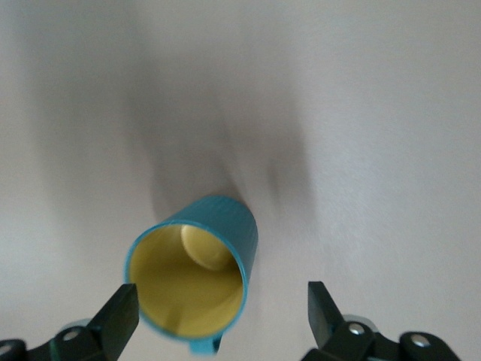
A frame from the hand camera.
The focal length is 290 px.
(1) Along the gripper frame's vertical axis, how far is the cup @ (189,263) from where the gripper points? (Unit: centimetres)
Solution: down 2.2 centimetres
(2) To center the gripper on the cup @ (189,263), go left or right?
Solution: left
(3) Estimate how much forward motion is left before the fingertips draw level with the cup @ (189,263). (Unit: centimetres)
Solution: 8.8 centimetres
